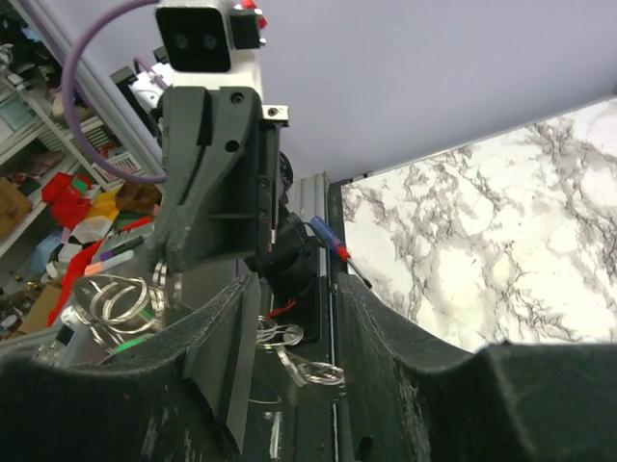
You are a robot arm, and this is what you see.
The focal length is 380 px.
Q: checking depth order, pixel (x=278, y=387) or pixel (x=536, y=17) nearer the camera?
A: Pixel (x=278, y=387)
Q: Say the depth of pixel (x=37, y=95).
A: 209.4 cm
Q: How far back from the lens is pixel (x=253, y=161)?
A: 22.6 cm
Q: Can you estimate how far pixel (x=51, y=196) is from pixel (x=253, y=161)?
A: 234.8 cm
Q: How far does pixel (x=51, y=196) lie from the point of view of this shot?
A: 209.0 cm
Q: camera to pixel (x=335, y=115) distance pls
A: 69.6 cm
